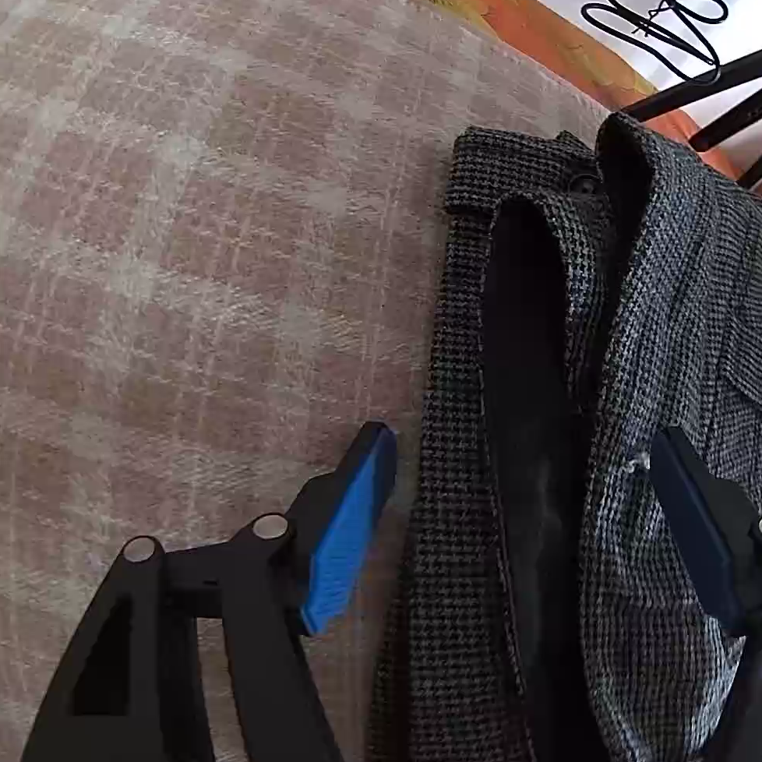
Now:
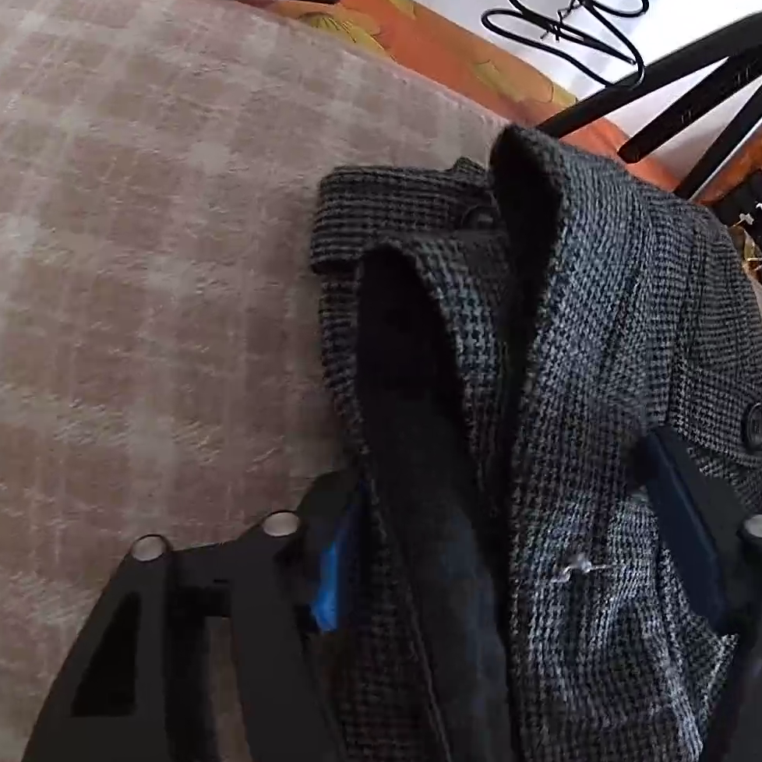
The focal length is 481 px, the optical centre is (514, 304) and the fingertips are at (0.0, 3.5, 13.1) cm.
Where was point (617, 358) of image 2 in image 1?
[684, 303]
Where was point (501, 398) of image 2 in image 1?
[594, 318]
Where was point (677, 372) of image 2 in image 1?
[728, 326]
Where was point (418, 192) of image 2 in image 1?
[536, 158]
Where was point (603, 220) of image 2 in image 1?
[681, 194]
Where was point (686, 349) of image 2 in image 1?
[736, 310]
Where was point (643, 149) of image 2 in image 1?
[711, 140]
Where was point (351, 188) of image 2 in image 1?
[482, 148]
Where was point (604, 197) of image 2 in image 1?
[683, 176]
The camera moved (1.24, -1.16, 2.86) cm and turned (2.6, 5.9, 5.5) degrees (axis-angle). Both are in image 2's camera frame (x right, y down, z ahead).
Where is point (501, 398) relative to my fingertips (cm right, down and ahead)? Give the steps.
In image 1: (594, 318)
Lens distortion: small
Corrected for the turn = (594, 318) rotated by (-2.6, -5.9, -5.5) degrees = (546, 334)
Shift in y = 334 - 398 = -64 px
Pixels from centre = 334 - 304 = 30 px
Depth = (focal length * move down - pixels from centre * move ahead) / shift = (481 * (-1.16) - 30 * 2.86) / (-64) = (-557.96 - 85.8) / (-64) = -643.76 / (-64) = 10.1 cm
Right of the camera = (x - centre x) * depth / focal length = (501 - 514) * 10.1 / 481 = -0.3 cm
Down from the camera = (y - centre y) * depth / focal length = (398 - 304) * 10.1 / 481 = 2.0 cm
From the fingertips = (right, down, depth) - fingertips = (-0.3, 2.0, 10.1) - (0.0, 3.5, 13.1) = (-0.3, -1.5, -3.0) cm
Is that point where the fingertips would close? no
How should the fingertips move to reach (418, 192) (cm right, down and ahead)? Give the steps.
In image 1: (536, 158)
Lens distortion: small
Corrected for the turn = (536, 158) rotated by (-2.6, -5.9, -5.5) degrees = (474, 182)
Shift in x = 474 - 418 = 56 px
Pixels from centre = 474 - 514 = -40 px
Depth = (focal length * move right - pixels from centre * move ahead) / shift = (481 * 1.24 - (-40) * 2.86) / 56 = (596.44 - (-114.4)) / 56 = 710.84 / 56 = 12.7 cm
Right of the camera = (x - centre x) * depth / focal length = (418 - 514) * 12.7 / 481 = -2.5 cm
Down from the camera = (y - centre y) * depth / focal length = (192 - 304) * 12.7 / 481 = -3.0 cm
From the fingertips = (right, down, depth) - fingertips = (-2.5, -3.0, 12.7) - (0.0, 3.5, 13.1) = (-2.5, -6.5, -0.4) cm
Is that point where the fingertips would close? no
